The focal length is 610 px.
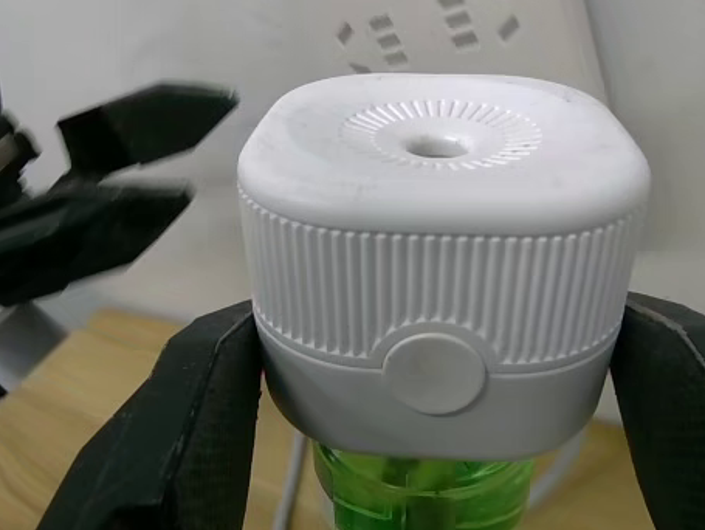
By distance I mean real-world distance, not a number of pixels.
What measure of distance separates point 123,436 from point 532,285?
5.0cm

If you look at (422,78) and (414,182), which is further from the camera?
(422,78)

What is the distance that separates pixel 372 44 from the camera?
21.0 centimetres

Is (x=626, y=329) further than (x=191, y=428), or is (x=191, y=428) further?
(x=626, y=329)

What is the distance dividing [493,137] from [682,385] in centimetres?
4.2

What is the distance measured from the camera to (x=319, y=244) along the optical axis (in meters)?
0.075

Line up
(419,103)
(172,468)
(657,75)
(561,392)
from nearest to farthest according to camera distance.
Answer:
(172,468) < (561,392) < (419,103) < (657,75)

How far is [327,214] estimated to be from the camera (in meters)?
0.073

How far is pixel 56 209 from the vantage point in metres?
0.176

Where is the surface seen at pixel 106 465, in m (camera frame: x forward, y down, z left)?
(0.063, 0.020, 0.025)

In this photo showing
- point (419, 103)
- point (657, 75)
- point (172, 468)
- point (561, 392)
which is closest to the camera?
point (172, 468)

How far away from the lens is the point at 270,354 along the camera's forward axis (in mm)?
90

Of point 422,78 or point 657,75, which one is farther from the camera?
point 657,75

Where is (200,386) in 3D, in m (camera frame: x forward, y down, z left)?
(0.072, 0.014, 0.018)

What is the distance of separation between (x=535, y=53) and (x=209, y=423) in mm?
162

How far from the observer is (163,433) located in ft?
0.214

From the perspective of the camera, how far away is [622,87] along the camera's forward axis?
0.651ft

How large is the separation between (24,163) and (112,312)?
43.7 centimetres

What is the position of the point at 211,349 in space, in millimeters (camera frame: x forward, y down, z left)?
(79, 11, 18)

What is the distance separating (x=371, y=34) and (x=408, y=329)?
158 mm

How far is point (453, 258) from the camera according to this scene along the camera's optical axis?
7.2 centimetres

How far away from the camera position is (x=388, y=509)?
0.097 m

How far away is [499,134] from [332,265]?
3.4 centimetres
